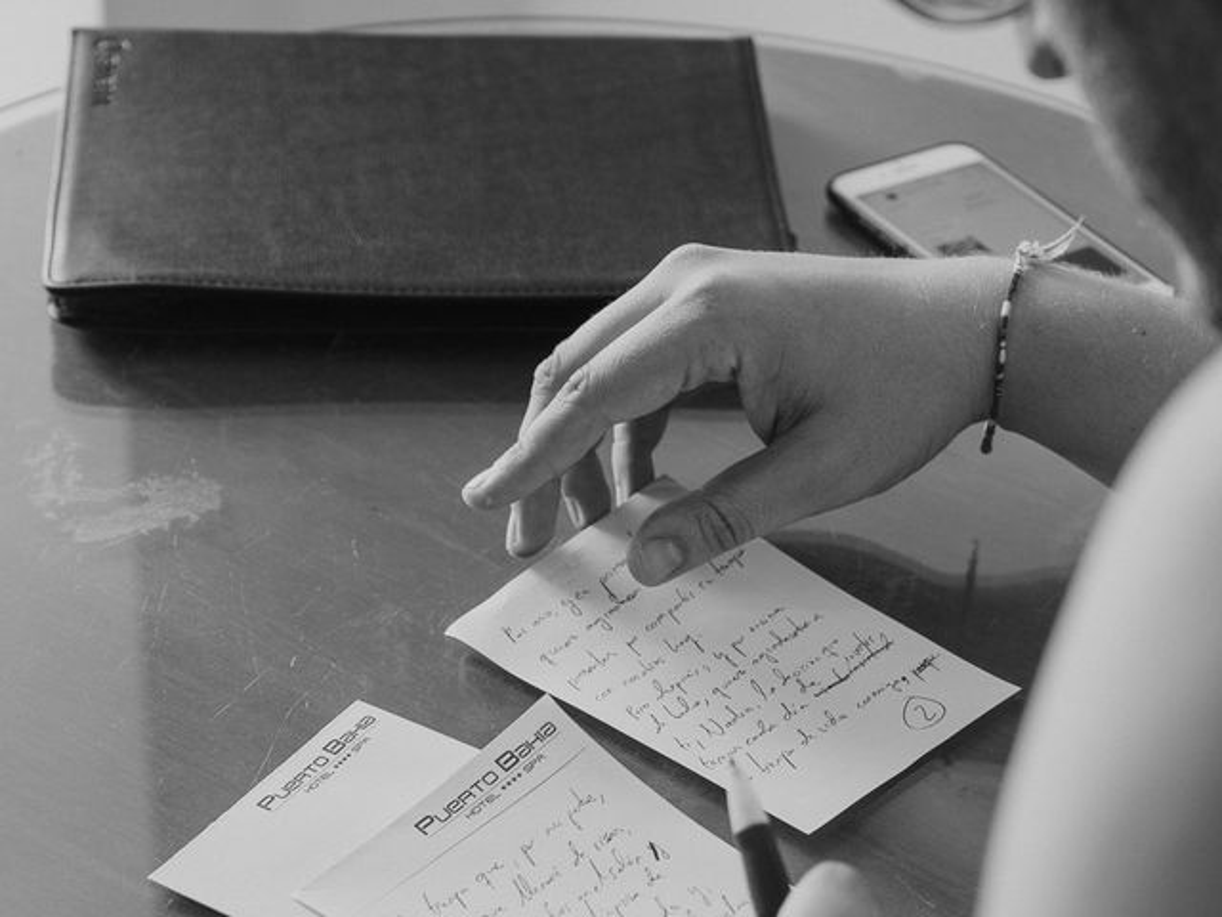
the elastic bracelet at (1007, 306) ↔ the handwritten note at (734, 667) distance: 15.3cm
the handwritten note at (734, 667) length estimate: 13.8cm
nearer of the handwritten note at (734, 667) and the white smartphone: the handwritten note
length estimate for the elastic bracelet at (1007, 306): 7.8cm
